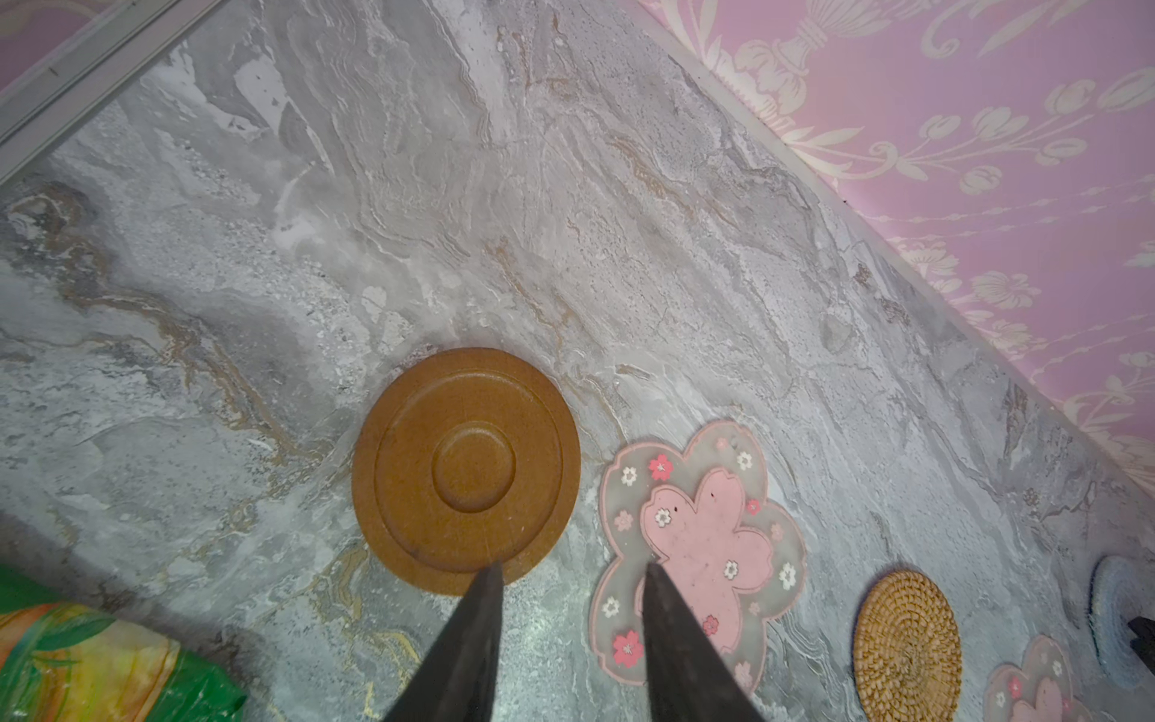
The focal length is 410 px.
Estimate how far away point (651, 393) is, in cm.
25.1
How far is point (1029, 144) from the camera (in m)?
0.27
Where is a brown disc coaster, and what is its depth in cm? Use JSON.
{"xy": [467, 457], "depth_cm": 20.1}
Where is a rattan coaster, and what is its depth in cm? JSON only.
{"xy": [908, 648], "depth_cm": 28.7}
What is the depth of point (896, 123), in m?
0.30
